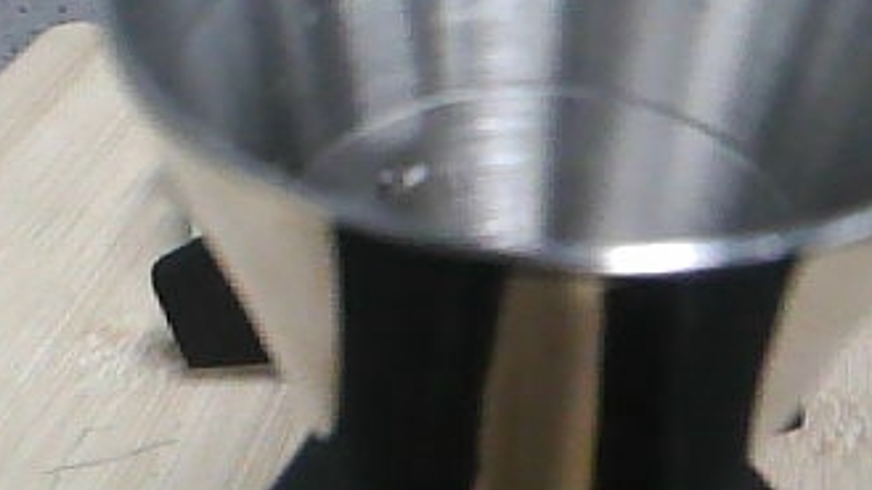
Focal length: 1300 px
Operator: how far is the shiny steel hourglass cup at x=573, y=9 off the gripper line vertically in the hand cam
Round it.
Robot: up: 5 centimetres
